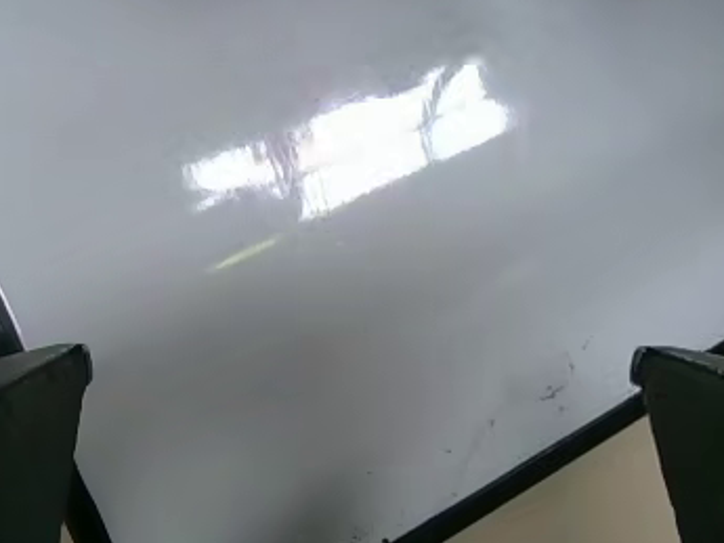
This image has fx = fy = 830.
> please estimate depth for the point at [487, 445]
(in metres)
About 0.141 m.
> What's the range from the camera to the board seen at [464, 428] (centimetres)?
It's about 14.1 cm away.
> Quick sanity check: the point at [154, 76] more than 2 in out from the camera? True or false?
true
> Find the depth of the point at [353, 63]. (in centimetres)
The point at [353, 63] sits about 14.6 cm away.
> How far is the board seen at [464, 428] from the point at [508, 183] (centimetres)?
It's about 4.6 cm.
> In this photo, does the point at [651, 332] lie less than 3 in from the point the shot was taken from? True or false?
false
